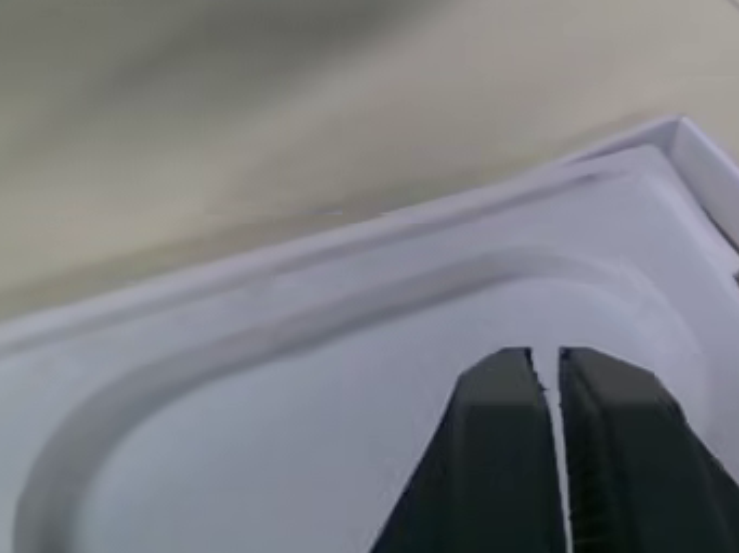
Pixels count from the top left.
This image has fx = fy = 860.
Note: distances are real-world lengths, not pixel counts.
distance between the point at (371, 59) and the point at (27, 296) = 11.3 centimeters
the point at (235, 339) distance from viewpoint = 16.5 centimeters
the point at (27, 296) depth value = 19.3 centimeters
